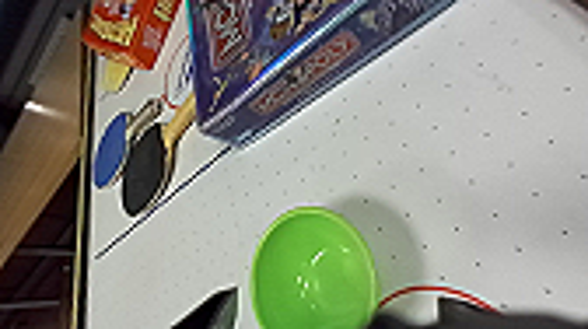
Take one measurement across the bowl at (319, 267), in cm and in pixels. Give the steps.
Physical span ≈ 10.0 cm
Edge pixels: (253, 267), (372, 267)
Span in the image = 372 - 253 = 119 px
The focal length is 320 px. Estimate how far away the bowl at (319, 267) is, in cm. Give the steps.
Distance from the camera = focal length * physical span / span in the image = 320 * 10.0 / 119 = 26.9 cm
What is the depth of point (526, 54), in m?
0.222
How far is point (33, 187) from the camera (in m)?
1.121
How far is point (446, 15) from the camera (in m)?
0.268
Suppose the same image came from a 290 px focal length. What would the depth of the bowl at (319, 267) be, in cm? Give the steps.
Distance from the camera = focal length * physical span / span in the image = 290 * 10.0 / 119 = 24.4 cm
